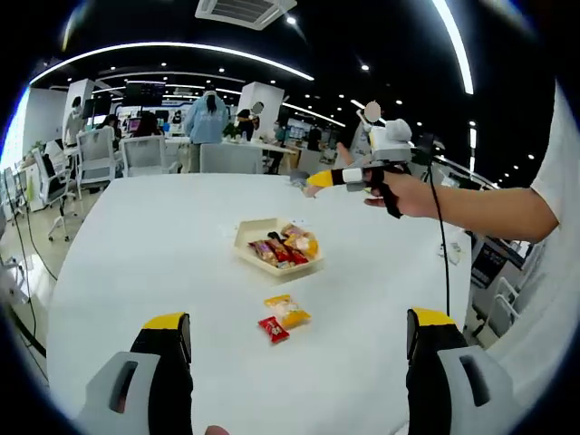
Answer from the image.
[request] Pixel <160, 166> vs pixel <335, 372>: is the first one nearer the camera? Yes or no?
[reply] No
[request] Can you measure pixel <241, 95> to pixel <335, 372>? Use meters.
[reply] distance from pixel <241, 95> to pixel <335, 372> is roughly 6.76 m
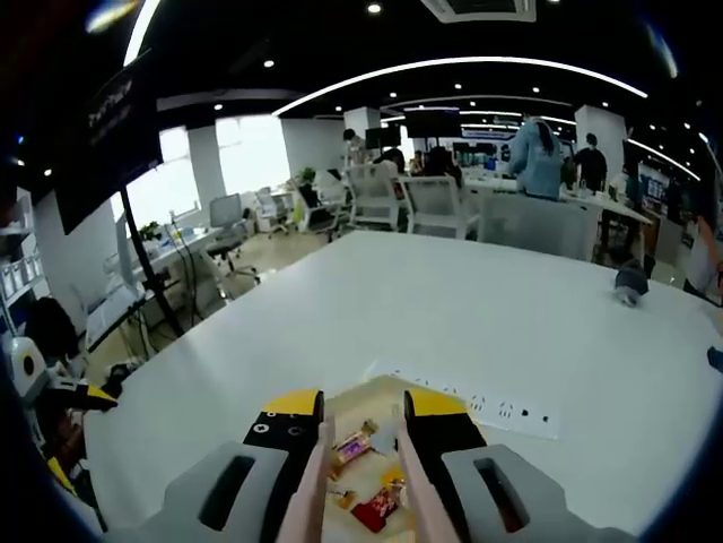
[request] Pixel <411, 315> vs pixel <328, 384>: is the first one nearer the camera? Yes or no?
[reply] No
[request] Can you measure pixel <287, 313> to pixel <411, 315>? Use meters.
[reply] distance from pixel <287, 313> to pixel <411, 315> is roughly 0.27 m
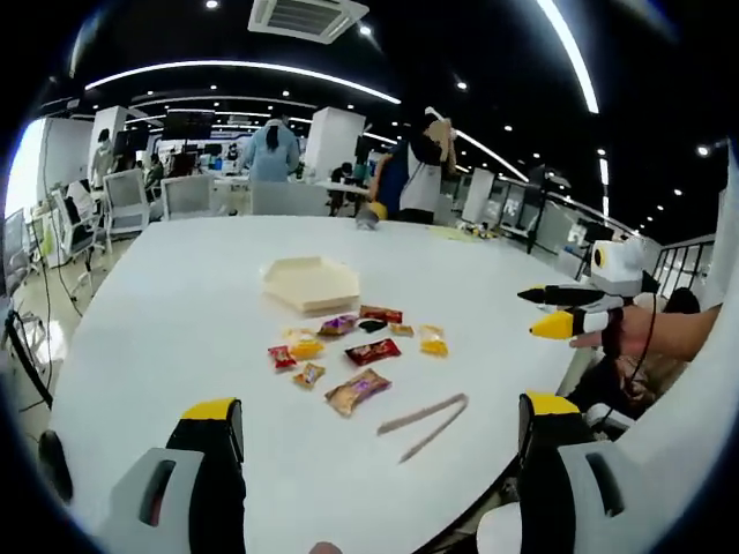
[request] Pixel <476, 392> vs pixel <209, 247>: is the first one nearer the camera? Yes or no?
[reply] Yes
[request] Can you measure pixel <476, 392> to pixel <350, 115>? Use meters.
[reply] distance from pixel <476, 392> to pixel <350, 115> is roughly 6.29 m
